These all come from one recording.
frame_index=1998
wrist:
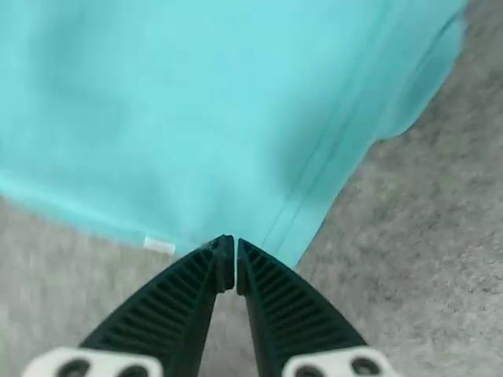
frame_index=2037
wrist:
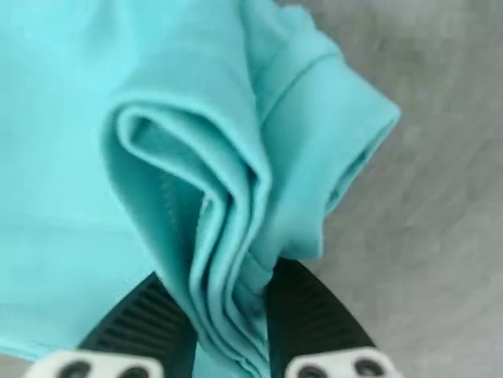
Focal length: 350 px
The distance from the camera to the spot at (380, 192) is 6.1 inches.
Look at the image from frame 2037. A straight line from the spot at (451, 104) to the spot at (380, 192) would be 1.8 inches long.
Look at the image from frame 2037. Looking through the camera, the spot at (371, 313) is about 6.9 inches away.
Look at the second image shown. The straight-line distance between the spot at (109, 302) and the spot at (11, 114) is 3.3 inches.
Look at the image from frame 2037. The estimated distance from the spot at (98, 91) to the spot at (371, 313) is 6.2 inches.
